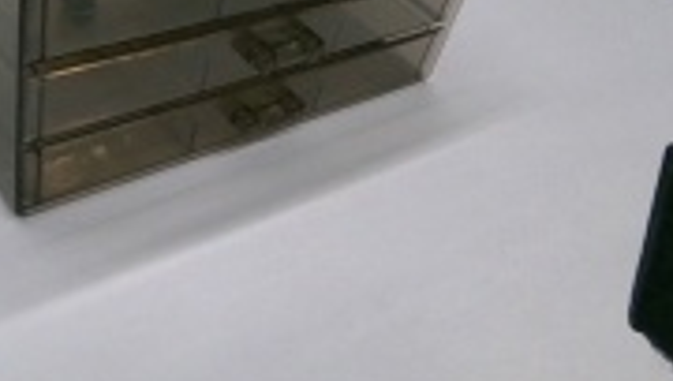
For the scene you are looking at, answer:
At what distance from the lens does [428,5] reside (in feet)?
1.285

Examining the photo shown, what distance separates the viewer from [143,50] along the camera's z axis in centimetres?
28.4

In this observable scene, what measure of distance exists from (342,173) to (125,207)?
0.332ft

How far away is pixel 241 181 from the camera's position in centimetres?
34.5

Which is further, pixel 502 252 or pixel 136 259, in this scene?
pixel 502 252

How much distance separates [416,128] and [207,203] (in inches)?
4.91

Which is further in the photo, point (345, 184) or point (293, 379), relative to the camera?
point (345, 184)

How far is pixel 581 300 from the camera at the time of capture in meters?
0.355

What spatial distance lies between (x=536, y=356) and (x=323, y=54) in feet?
0.495

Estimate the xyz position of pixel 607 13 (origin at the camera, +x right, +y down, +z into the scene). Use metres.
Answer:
(0.170, -0.114, 0.555)

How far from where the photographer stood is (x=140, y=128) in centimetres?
31.2

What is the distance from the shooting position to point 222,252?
314 millimetres

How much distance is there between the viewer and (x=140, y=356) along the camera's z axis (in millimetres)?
269

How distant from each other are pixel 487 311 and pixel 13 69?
0.203 m

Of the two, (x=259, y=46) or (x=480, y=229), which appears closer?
(x=259, y=46)

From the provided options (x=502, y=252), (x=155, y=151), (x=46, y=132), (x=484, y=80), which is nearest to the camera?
(x=46, y=132)

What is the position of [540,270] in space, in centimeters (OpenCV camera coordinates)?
(8.3, 3.3, 36.1)

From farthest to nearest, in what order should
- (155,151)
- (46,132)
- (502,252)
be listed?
(502,252) → (155,151) → (46,132)

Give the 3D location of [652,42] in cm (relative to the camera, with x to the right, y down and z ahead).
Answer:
(19.2, -9.2, 54.2)

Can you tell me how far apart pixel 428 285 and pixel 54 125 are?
15.9 centimetres

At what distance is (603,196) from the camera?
0.412m

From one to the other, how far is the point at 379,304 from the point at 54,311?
0.123 m

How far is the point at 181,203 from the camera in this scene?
325 millimetres
